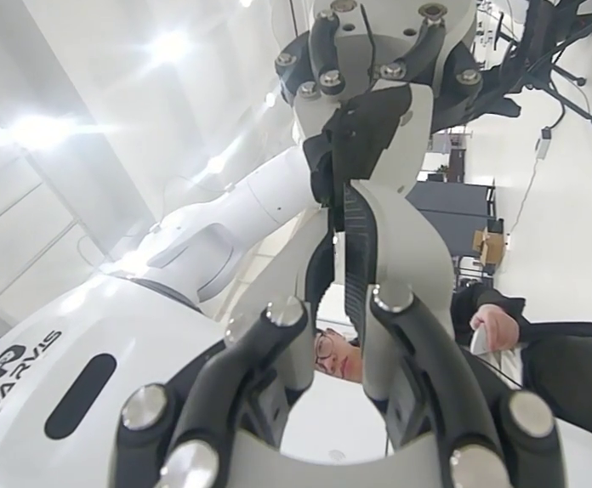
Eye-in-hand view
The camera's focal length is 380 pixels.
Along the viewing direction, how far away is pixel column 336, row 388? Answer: 38.1 cm
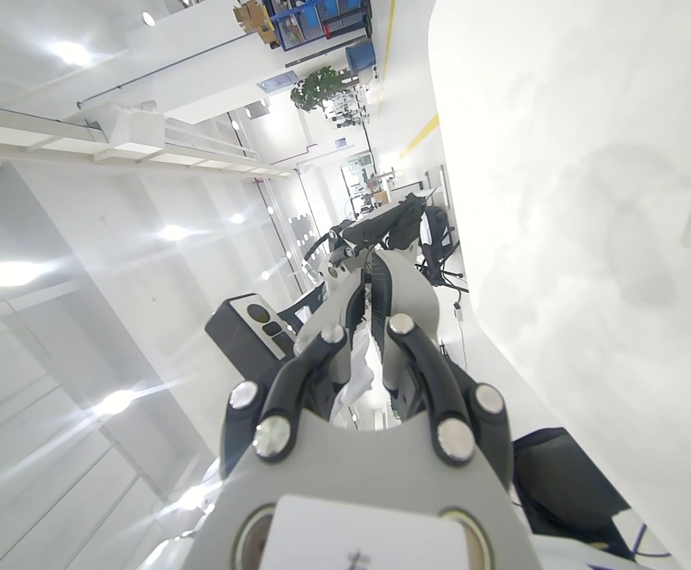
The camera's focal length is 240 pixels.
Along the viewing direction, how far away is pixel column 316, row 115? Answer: 610.3 cm
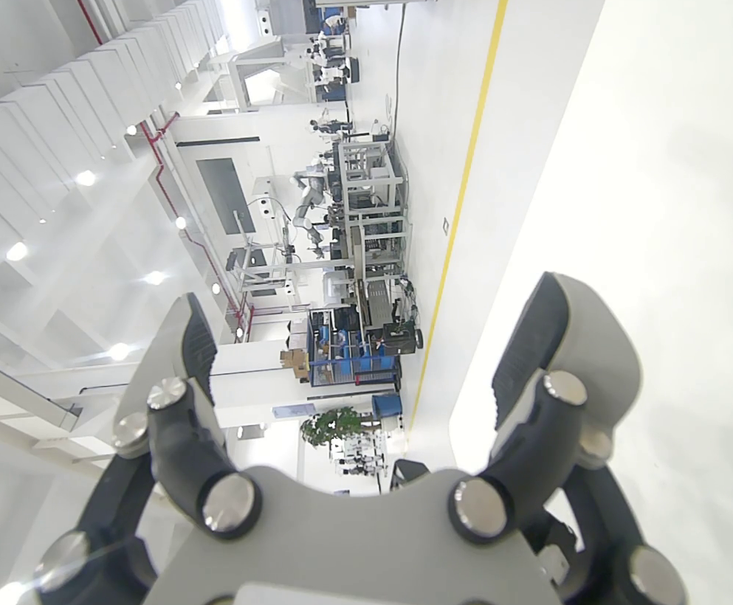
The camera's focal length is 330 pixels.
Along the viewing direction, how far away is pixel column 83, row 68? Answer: 274.2 cm
